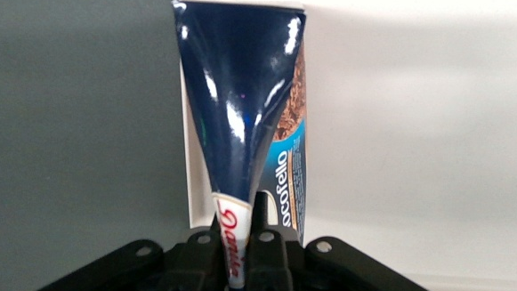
For the TCP to aim directly at the box at <290, 159>, the required in-plane correction is 2.4 centimetres right and 1.9 centimetres up.
The along-axis distance from the fingertips to the box at <290, 159> works out to 0.8 centimetres.
